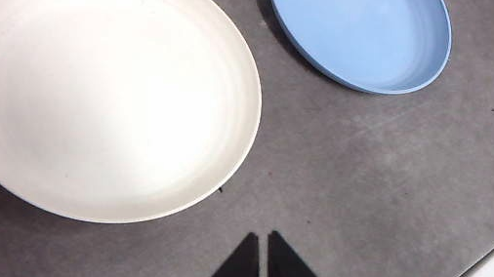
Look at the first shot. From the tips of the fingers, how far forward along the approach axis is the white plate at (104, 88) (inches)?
8.1 in.
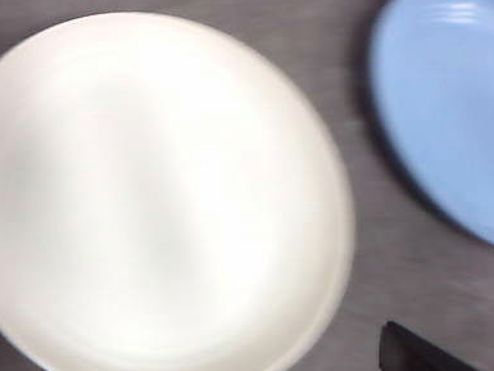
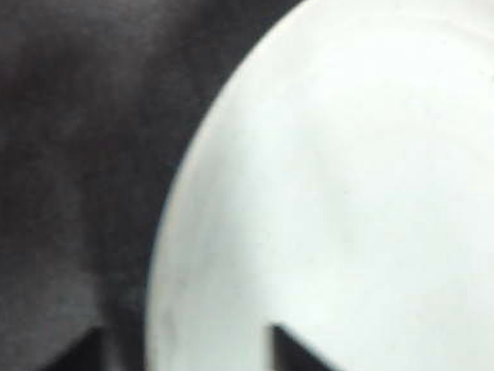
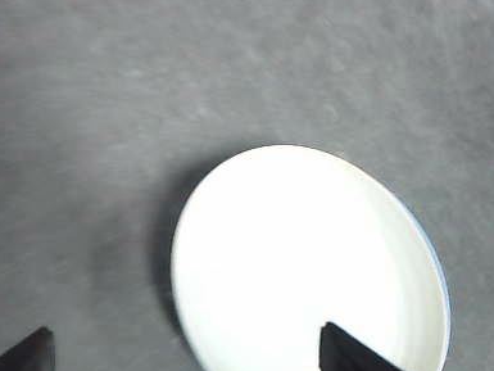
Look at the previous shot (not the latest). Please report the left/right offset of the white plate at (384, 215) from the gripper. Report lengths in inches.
Right by 2.4 in.
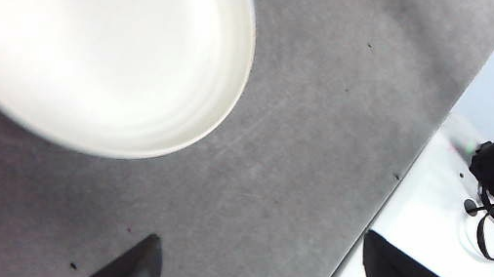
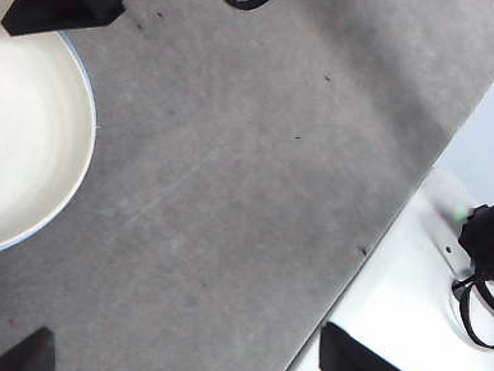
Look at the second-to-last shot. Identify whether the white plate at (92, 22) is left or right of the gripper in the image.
Left.
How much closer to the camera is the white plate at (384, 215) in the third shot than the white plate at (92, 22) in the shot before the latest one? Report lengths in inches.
4.2 in.
